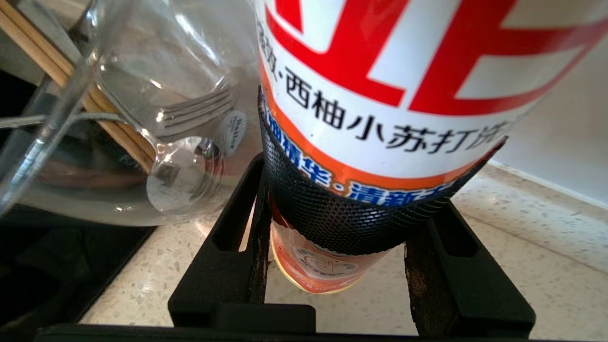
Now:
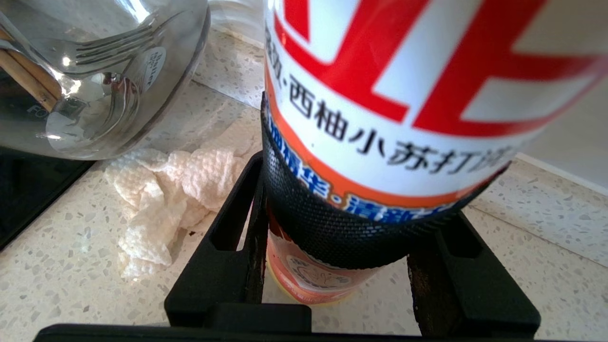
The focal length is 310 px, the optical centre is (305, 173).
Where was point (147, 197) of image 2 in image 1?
hidden
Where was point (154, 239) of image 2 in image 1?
hidden
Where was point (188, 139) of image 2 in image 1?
hidden
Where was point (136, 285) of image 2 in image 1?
hidden
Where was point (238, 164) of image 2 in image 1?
hidden
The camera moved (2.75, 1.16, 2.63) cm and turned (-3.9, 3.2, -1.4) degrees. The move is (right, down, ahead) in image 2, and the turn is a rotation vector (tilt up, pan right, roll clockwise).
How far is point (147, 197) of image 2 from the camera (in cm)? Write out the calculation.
Same point in image 1: hidden, so can't triangulate
Depth by eye ≈ 17.9 cm
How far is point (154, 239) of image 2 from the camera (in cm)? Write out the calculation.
Same point in image 1: hidden, so can't triangulate
Depth by eye ≈ 16.2 cm
